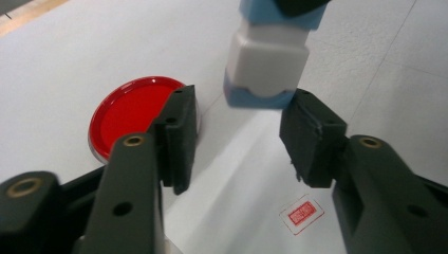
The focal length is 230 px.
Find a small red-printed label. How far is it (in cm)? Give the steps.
Pixel: (302, 212)
Edges: (287, 225), (316, 201)
Size in the image = √((316 − 287)² + (225 − 201)²) = 38 px
Actual size ≈ 2.2 cm
Depth = focal length × actual size ÷ size in the image = 230 × 2.2 ÷ 38 = 13.3 cm
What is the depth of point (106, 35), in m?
0.26
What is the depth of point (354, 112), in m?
0.16
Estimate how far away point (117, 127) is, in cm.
16.1
